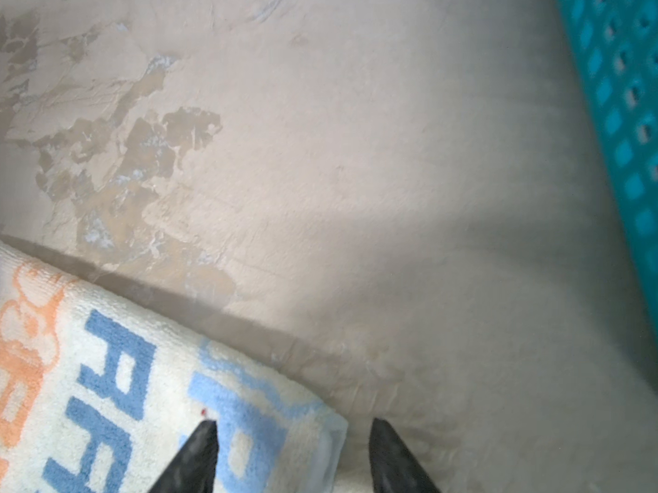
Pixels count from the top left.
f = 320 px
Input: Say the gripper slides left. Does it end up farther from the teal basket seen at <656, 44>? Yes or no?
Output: yes
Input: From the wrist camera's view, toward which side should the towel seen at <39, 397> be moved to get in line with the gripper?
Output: right
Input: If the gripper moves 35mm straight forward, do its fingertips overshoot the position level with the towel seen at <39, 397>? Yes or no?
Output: no
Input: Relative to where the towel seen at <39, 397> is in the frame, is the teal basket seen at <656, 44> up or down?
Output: up
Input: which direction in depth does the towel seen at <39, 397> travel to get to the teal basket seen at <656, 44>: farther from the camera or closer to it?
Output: closer
